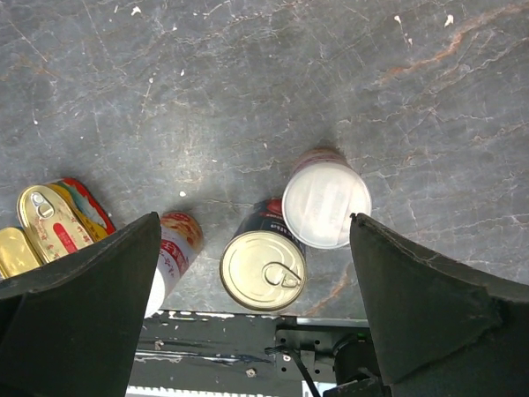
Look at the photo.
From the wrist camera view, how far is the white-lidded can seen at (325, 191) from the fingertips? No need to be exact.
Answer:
Around 12 cm.
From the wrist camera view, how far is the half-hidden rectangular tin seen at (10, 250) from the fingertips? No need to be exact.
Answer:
Around 37 cm.
